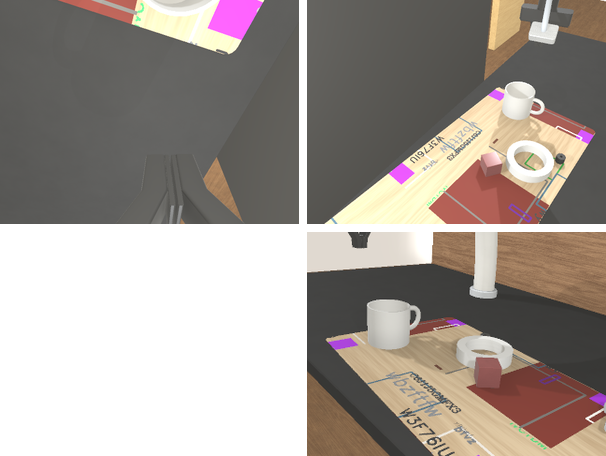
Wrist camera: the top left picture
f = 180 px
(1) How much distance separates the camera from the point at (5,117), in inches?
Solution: approximately 11.3 inches
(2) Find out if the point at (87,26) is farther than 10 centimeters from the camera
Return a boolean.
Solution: true
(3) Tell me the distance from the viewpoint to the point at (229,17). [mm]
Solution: approximately 208 millimeters
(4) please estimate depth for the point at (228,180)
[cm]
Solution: approximately 80.0 centimeters
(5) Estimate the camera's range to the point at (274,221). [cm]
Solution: approximately 54.5 centimeters
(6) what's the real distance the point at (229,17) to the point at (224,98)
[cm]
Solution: approximately 10.9 centimeters
